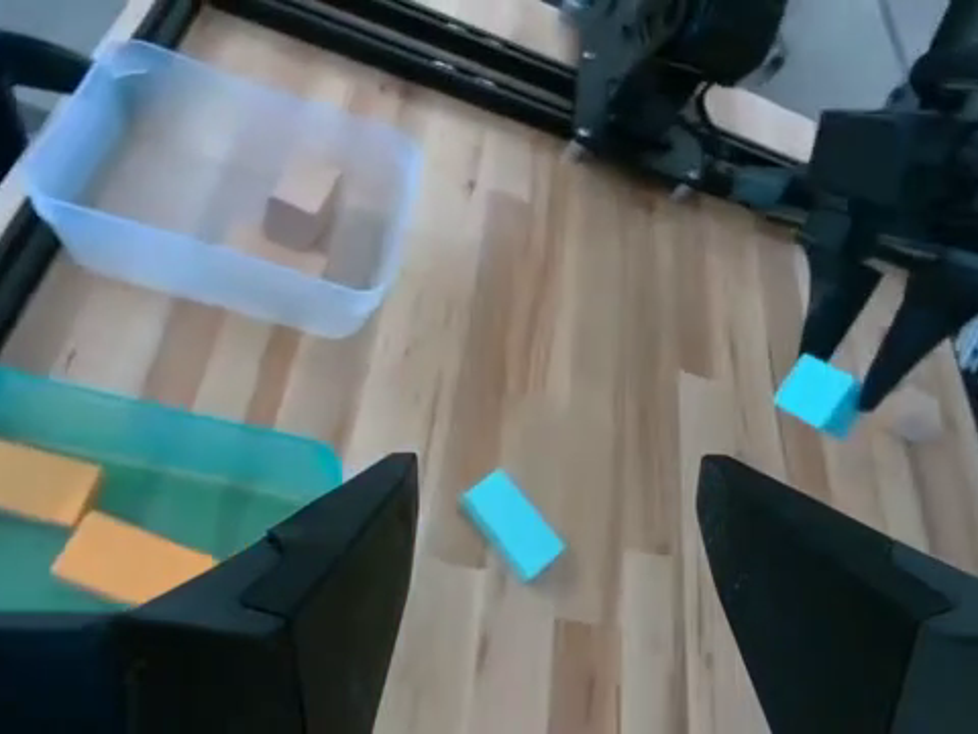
Would cropping away the left half of the photo leave the tan block at [304, 200] in it?
Answer:
no
If this camera image were flipped horizontally twice, which side of the tan block at [304, 200] would the teal block at [820, 388] be on: right or left?
Answer:
right
Suppose the robot picks up the teal block at [820, 388], then the orange block at [119, 561]. Which way does its hand move between the picks, left or right?
Answer:
left
